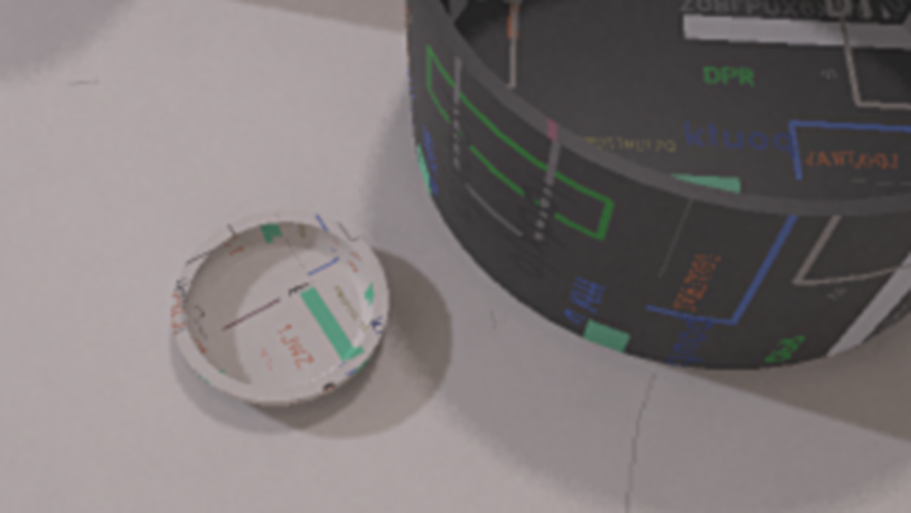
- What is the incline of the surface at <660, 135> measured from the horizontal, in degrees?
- 0 degrees
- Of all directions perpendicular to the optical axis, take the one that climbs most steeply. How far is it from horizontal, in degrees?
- 31 degrees
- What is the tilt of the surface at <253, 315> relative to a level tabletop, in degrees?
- 0 degrees
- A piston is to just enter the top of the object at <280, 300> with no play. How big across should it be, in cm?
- 4 cm
